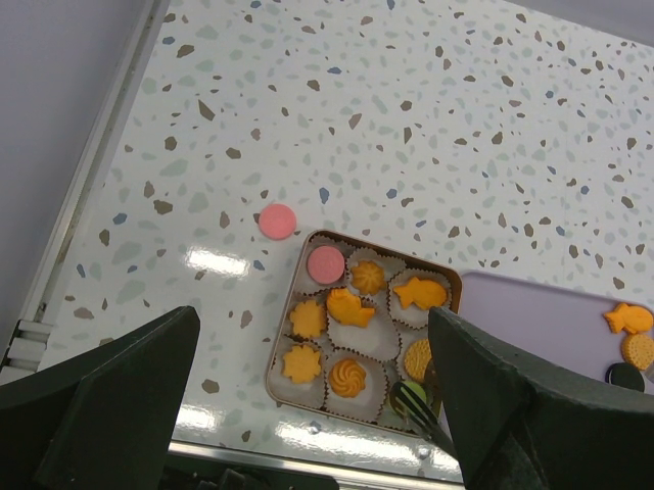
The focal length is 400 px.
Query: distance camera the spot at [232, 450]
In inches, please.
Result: 16.3
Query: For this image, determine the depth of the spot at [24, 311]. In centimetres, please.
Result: 42.5
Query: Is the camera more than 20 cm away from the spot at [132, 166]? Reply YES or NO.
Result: YES
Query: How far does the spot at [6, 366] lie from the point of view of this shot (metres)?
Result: 0.404
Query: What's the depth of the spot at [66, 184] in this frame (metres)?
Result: 0.464
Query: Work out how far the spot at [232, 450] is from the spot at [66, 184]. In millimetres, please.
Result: 359
